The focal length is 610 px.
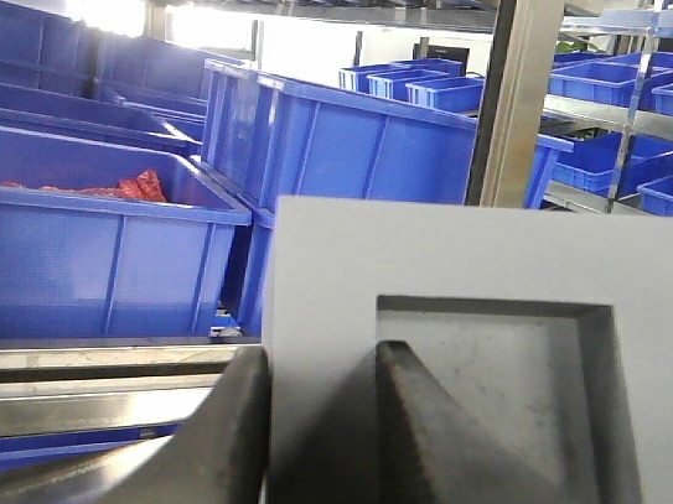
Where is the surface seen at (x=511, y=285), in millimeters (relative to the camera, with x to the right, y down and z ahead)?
(38, 7, 136)

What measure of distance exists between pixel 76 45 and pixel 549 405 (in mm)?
1911

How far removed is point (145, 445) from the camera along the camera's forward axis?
629 mm

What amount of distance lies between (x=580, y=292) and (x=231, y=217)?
613mm

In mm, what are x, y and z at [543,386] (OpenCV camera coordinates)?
(47, 31, 142)

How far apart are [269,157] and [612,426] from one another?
2.154 ft

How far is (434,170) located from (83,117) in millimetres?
881

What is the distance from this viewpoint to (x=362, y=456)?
0.12 meters

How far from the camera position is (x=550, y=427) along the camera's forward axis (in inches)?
5.51

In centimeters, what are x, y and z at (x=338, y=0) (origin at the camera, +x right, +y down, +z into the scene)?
(0.5, -52.2, 125.9)

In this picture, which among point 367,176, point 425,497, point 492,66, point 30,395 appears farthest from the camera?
point 367,176

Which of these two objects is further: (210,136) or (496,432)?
(210,136)

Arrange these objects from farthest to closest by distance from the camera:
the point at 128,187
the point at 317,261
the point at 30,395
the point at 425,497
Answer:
the point at 128,187 > the point at 30,395 > the point at 317,261 > the point at 425,497

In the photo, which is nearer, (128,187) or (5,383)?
(5,383)

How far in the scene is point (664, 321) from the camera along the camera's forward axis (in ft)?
0.46

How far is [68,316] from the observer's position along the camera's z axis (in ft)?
2.26

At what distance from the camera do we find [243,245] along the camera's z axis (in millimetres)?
802

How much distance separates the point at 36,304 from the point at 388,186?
1.474ft

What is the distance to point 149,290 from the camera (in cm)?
72.3

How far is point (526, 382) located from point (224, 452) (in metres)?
0.08

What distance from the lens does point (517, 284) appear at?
13.6 cm

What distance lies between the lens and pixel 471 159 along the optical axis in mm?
778

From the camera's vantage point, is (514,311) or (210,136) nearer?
(514,311)
